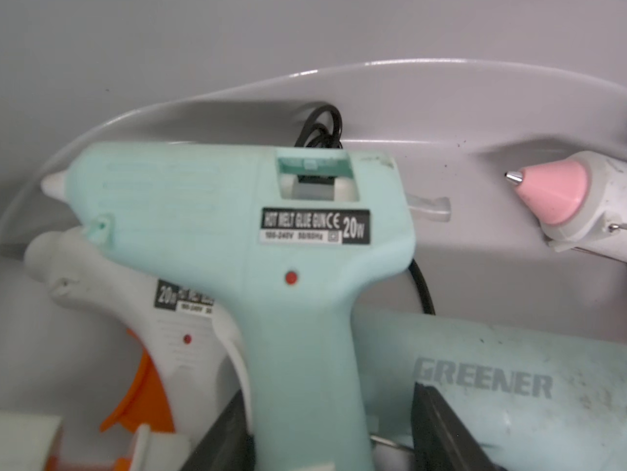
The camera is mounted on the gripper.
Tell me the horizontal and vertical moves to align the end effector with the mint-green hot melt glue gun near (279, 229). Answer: 1.4 cm left / 4.8 cm up
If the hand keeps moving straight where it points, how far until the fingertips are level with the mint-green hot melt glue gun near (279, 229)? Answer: Approx. 0.9 cm
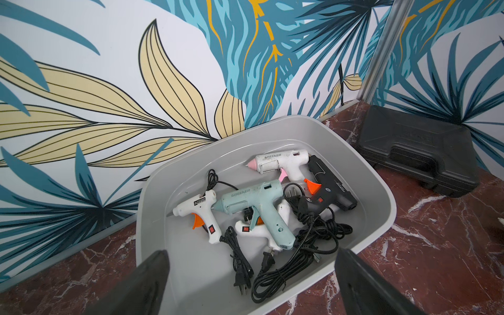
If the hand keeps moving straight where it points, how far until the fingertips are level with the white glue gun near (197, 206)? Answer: Approx. 24.4 cm
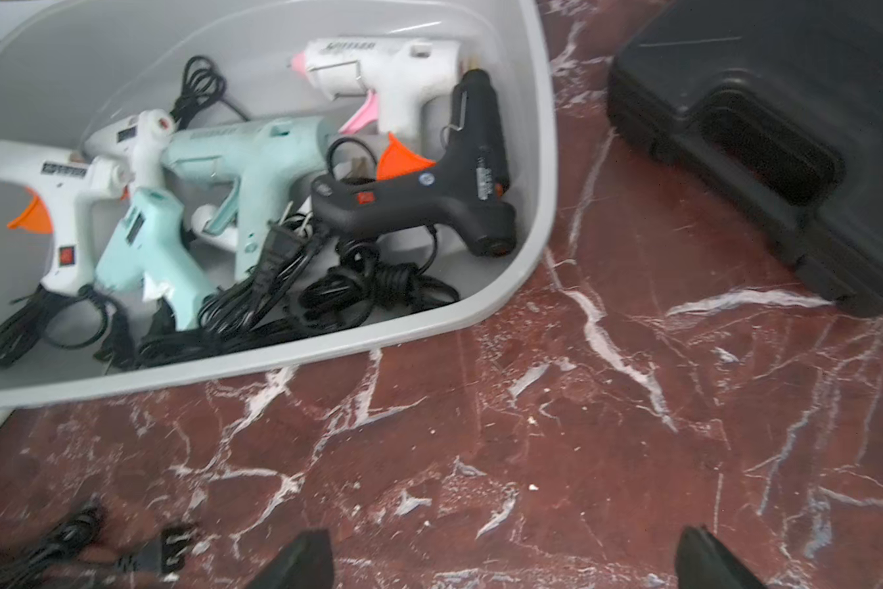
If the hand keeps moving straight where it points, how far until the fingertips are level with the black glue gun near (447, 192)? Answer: Approx. 24.8 cm
